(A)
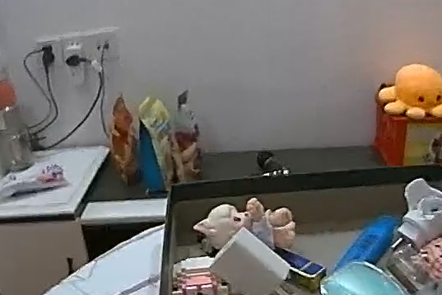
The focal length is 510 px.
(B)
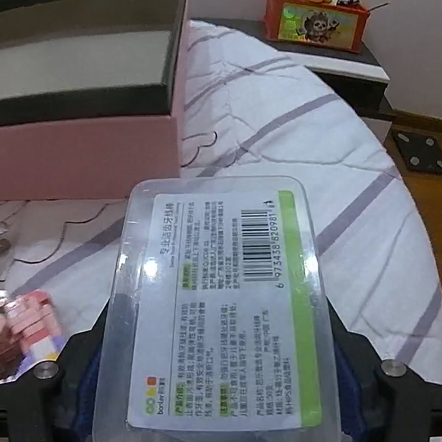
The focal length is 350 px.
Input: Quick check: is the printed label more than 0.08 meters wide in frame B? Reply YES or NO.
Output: NO
